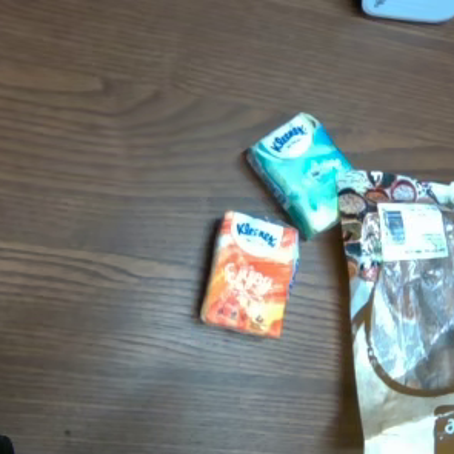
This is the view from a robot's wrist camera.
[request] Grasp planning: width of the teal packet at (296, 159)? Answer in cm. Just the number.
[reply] 5.6
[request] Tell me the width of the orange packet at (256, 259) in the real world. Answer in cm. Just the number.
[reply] 5.3
